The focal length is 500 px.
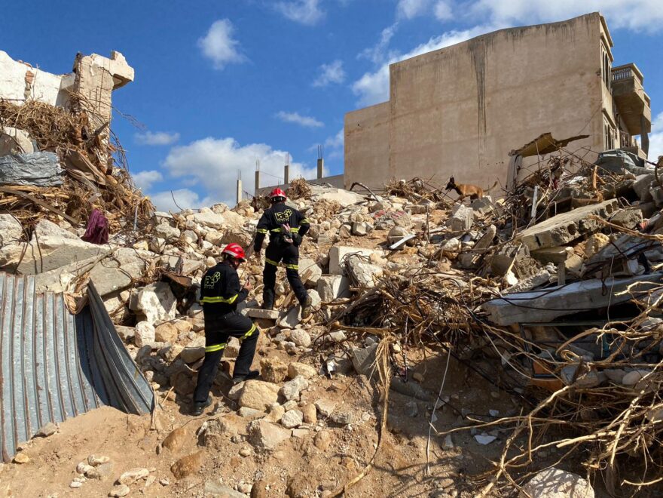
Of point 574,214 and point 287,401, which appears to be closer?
point 287,401

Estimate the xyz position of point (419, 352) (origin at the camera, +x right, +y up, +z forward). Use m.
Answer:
(0.78, -0.93, 4.51)

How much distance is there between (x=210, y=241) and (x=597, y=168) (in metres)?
6.37

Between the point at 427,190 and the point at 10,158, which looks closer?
the point at 10,158

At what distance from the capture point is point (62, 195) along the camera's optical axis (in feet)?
27.1

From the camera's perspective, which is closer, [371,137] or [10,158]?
[10,158]

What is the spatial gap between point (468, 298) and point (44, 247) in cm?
499

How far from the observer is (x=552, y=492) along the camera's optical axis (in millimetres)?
2916

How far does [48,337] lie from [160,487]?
6.35ft

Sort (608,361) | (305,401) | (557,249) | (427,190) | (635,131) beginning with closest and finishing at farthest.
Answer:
(608,361) → (305,401) → (557,249) → (427,190) → (635,131)

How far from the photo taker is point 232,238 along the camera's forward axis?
773cm

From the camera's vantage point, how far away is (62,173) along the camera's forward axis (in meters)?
8.88

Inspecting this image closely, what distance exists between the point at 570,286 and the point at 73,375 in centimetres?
417

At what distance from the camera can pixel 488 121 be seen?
58.4 ft

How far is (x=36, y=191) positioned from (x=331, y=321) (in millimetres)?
5775

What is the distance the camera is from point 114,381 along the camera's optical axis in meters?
4.23

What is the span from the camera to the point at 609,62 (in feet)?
55.7

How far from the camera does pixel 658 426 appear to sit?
115 inches

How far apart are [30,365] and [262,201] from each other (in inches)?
277

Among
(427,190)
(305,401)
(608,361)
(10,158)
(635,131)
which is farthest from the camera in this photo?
(635,131)

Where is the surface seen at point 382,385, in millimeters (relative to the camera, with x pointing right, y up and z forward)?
(414, -1113, 4109)

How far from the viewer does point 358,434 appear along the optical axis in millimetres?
3662

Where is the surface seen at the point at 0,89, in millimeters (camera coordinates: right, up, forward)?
(-6870, 3306, 10477)
